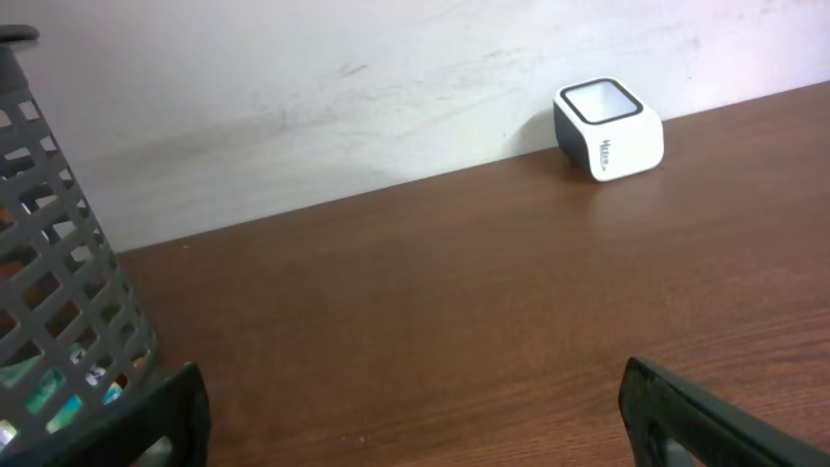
the grey basket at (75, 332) horizontal side vs hand - left
range to the grey basket - 266 mm
